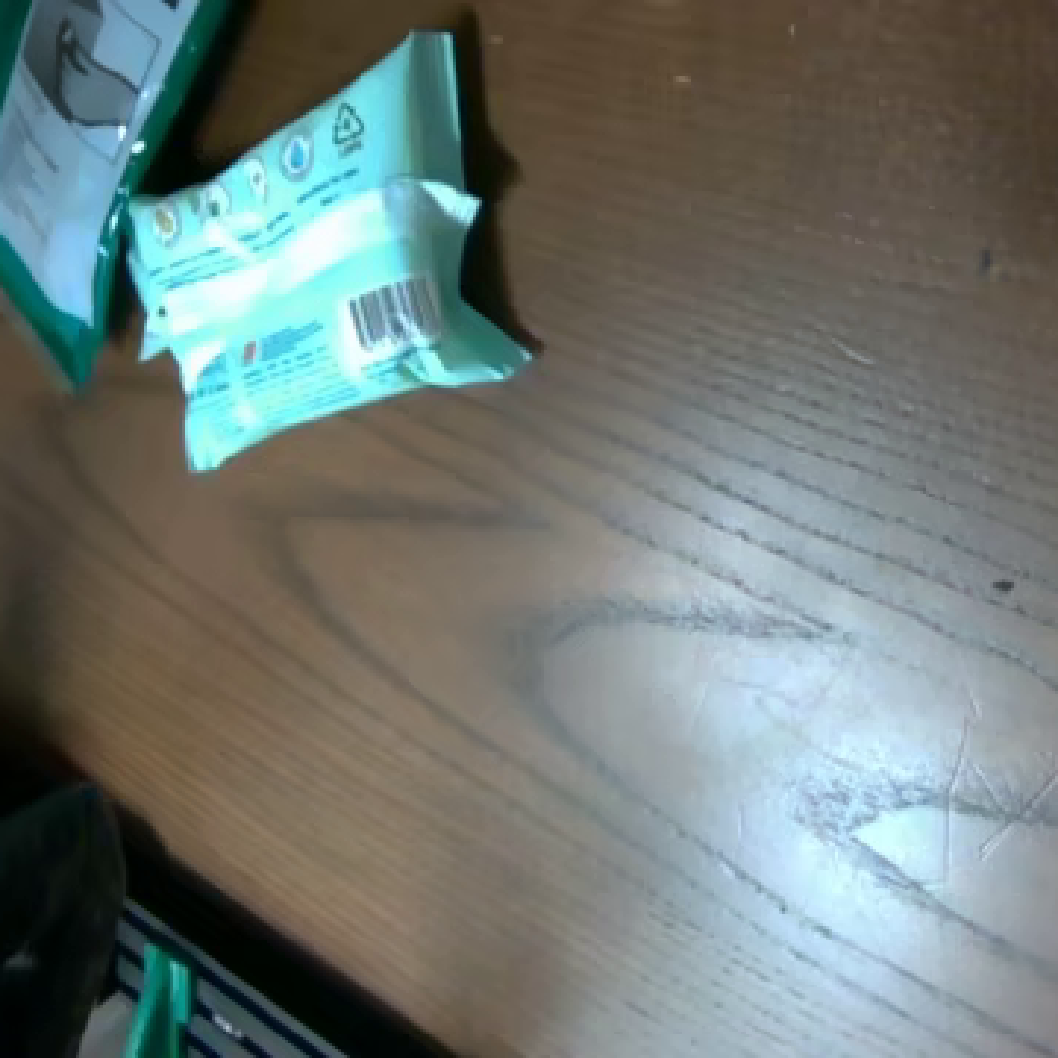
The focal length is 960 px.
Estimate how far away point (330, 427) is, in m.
0.283
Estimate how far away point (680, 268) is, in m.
0.219
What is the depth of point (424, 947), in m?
0.323
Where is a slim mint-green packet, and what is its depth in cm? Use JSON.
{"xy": [24, 89], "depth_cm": 28.0}
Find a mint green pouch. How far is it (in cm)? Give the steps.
Pixel: (292, 263)
Edge pixels: (276, 132), (360, 404)
Apparent span = sqrt((360 - 276)**2 + (404 - 132)**2) = 285 px
Actual span ~ 7.1 cm
Depth = focal length * actual span / apparent span = 960 * 7.1 / 285 = 23.9 cm
